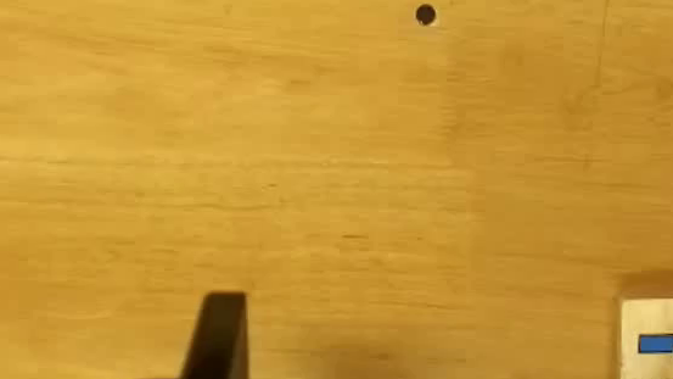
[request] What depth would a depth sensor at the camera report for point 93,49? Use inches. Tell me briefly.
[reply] Maybe 17.3 inches.
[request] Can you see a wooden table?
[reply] yes
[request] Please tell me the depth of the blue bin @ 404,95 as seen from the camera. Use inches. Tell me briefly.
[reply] This photo doesn't show any blue bin.
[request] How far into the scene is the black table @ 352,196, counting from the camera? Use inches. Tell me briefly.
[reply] This photo doesn't show any black table.
